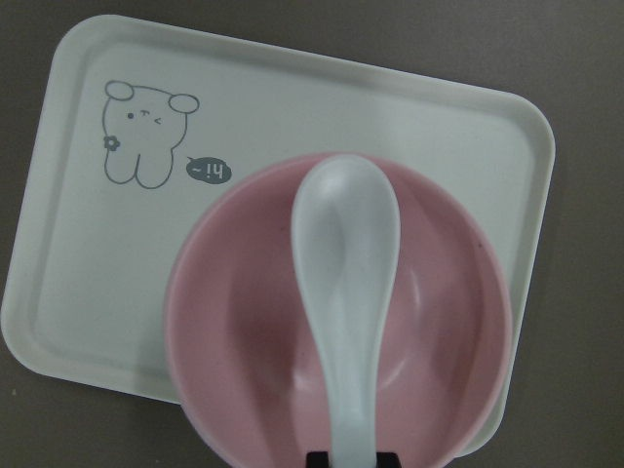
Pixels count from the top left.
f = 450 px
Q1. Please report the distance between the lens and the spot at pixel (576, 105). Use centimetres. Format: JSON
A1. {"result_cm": 27.7}

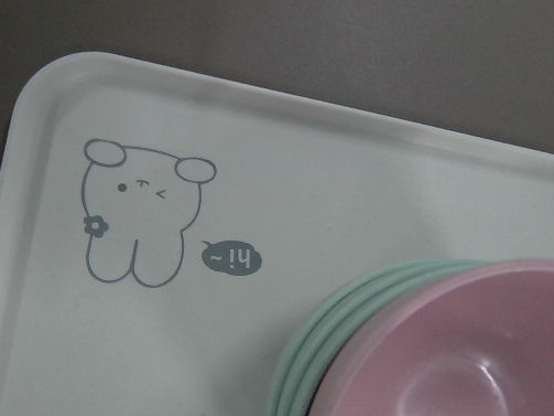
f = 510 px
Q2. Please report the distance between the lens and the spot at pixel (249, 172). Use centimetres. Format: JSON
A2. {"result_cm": 24.3}

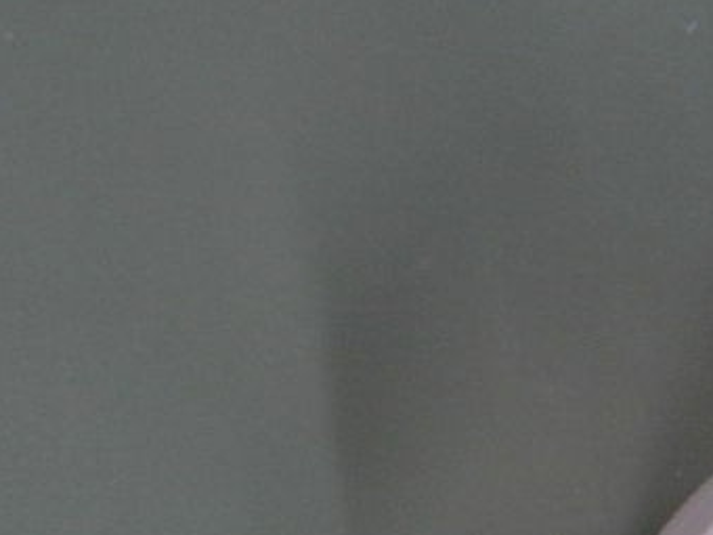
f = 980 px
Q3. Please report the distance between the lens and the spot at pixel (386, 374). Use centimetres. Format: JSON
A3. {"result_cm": 20.1}

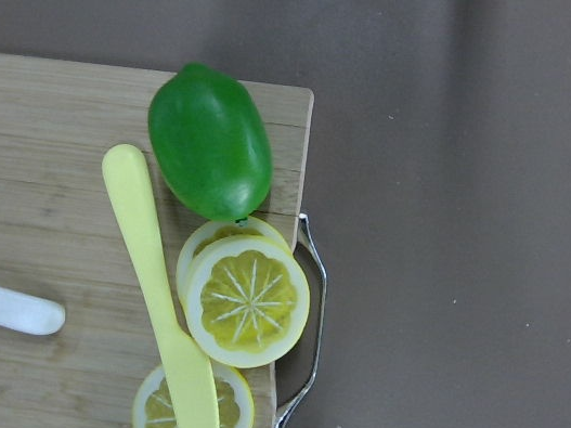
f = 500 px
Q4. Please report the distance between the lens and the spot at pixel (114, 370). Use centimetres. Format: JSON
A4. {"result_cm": 25.1}

